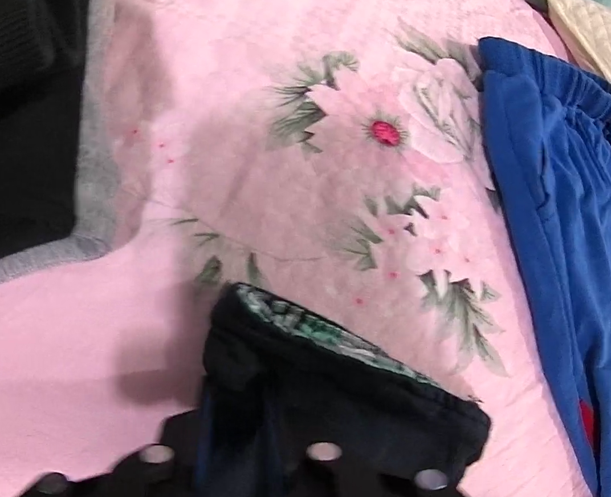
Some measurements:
<question>Can you see the waistband? (yes/no)</question>
<answer>yes</answer>
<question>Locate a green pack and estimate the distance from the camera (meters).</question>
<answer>not in this picture</answer>
